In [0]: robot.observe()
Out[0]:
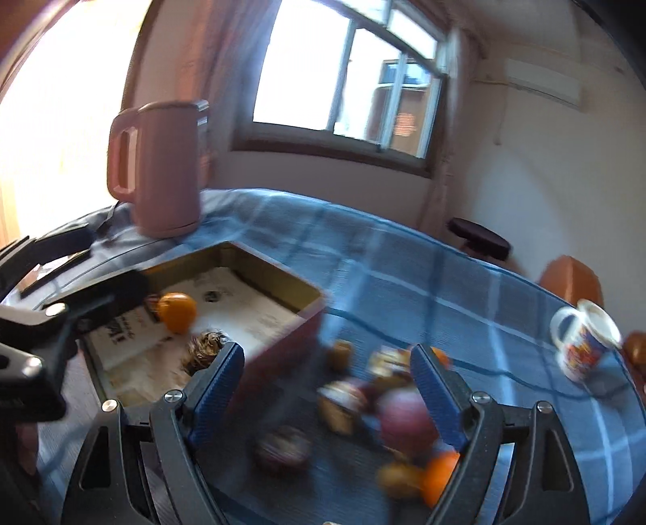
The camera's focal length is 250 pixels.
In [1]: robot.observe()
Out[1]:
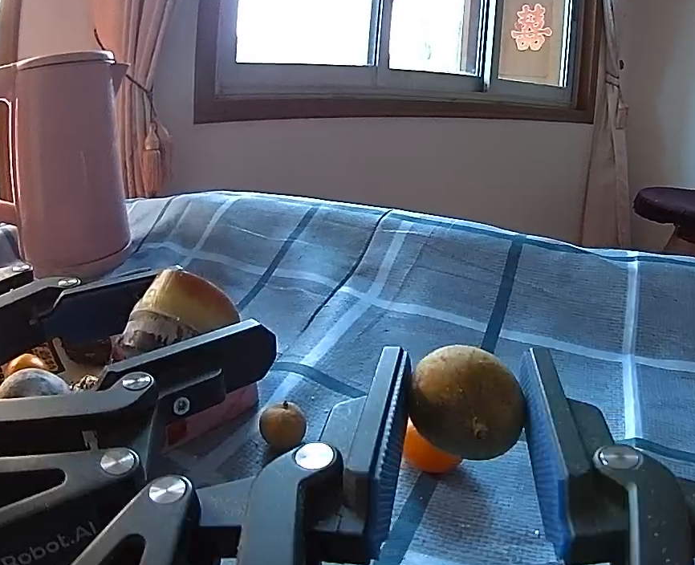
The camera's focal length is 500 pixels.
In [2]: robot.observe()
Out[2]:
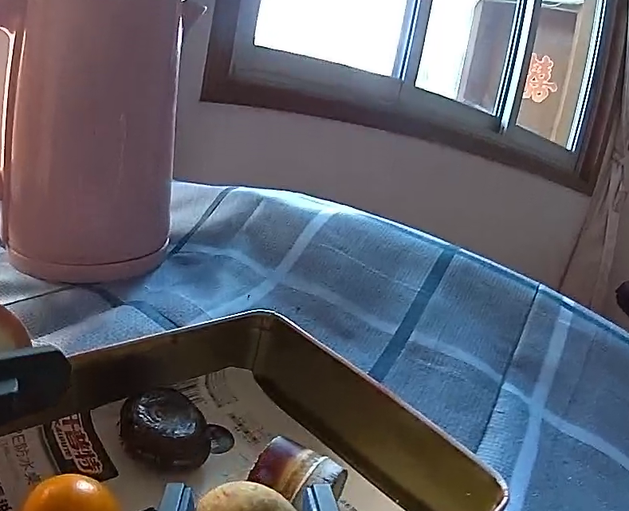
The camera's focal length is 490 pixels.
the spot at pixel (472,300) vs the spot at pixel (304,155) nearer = The spot at pixel (472,300)
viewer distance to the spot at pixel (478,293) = 34.7 centimeters
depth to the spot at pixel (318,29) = 123.8 centimeters
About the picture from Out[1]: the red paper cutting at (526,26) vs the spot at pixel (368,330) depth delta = 144.9 centimeters
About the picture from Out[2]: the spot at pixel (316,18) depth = 122.0 centimeters
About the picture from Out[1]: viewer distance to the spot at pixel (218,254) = 47.9 centimeters
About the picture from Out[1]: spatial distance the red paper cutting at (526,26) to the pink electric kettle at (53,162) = 199.7 centimeters
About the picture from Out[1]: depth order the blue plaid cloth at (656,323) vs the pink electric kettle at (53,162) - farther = The pink electric kettle
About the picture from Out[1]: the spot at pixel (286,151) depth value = 134.6 centimeters
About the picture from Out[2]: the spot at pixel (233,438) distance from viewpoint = 20.9 centimeters
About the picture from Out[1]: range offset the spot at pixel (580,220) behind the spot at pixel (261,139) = 93.0 centimeters
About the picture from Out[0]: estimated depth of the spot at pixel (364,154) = 145.0 centimeters
